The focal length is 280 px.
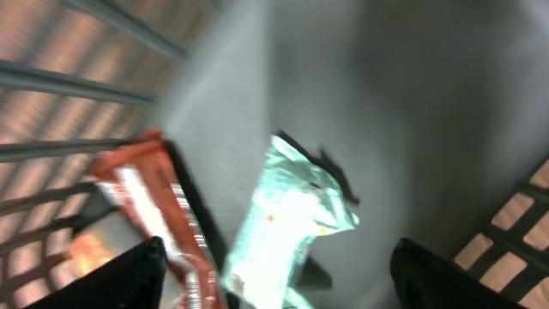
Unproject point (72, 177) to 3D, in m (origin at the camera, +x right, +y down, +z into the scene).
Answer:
(-0.122, 0.013, 0.165)

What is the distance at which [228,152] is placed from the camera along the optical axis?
200 millimetres

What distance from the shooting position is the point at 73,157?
0.504 feet

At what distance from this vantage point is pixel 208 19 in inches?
6.82

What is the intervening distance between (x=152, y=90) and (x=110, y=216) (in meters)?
0.085

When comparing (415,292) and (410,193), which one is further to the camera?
(410,193)

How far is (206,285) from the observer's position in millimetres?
194

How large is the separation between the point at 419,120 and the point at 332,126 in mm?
59

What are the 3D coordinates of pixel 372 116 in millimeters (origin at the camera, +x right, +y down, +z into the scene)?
(66, -27, 192)

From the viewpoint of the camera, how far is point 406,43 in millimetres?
184

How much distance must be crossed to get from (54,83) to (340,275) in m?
0.207

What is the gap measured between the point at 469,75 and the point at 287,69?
12.2 cm

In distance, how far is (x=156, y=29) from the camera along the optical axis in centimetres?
13.9

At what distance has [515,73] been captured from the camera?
0.183m

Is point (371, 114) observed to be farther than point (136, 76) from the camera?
Yes

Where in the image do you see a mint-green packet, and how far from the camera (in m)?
(287, 227), 0.166 m

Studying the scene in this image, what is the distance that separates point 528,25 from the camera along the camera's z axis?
0.179m

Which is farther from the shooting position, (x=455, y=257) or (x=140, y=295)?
(x=455, y=257)

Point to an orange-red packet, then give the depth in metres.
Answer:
(159, 214), 0.183 metres
